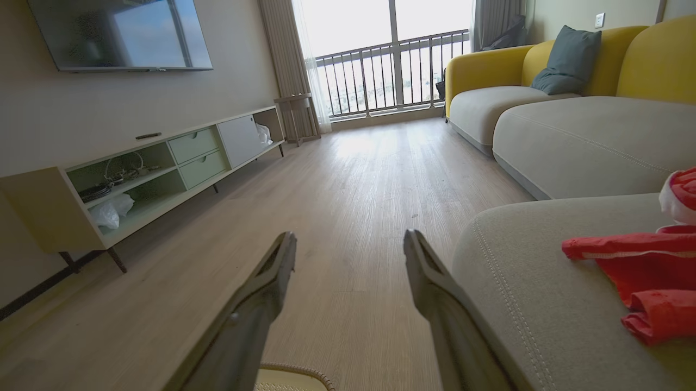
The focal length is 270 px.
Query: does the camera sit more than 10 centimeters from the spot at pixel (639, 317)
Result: Yes.
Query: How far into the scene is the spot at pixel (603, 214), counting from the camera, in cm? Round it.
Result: 38 centimeters.
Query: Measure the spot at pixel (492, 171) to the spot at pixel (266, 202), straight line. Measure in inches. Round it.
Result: 53 inches.
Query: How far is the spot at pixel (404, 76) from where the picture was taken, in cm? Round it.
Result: 364 centimeters.
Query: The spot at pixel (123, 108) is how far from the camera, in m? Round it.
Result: 1.56 meters.
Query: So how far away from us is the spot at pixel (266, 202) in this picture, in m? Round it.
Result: 1.68 meters.
